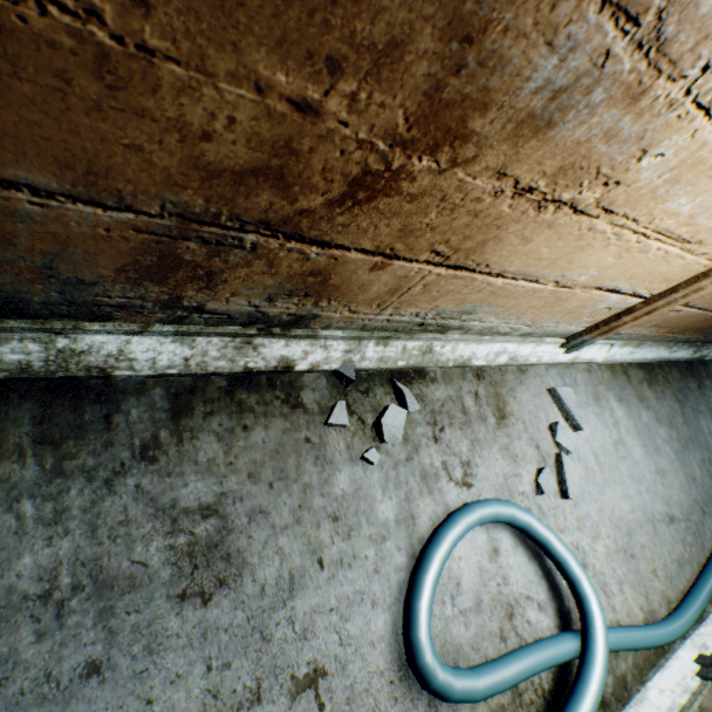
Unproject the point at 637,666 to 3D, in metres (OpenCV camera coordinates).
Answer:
(1.27, 1.40, 1.96)

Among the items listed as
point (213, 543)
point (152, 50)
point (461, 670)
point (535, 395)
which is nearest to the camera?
point (152, 50)

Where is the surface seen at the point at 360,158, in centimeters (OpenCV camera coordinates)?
(1, -37, 82)

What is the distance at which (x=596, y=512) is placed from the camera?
2.26 m

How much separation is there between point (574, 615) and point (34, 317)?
2243mm

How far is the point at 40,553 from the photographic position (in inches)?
40.7

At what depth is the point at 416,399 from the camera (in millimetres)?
1883

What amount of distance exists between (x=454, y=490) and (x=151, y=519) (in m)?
1.14

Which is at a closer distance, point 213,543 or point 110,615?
point 110,615

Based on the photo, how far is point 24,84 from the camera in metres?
0.57

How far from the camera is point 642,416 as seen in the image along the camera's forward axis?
2.99 metres

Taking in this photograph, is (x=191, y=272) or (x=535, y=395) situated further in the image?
(x=535, y=395)

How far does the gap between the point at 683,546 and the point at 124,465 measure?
10.0 feet

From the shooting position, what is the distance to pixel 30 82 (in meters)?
0.57

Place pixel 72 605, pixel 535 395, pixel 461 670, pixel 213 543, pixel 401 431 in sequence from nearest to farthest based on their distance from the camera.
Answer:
pixel 72 605
pixel 213 543
pixel 461 670
pixel 401 431
pixel 535 395

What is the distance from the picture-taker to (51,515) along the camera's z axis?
42.3 inches

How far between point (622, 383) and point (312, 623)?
2.70m

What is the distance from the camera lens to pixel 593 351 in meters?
2.76

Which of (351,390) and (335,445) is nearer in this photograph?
(335,445)

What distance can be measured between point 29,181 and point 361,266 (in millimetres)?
724

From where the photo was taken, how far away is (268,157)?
769mm

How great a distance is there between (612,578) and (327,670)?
1592mm

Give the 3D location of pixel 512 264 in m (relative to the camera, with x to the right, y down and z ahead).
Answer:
(0.51, -0.30, 1.40)
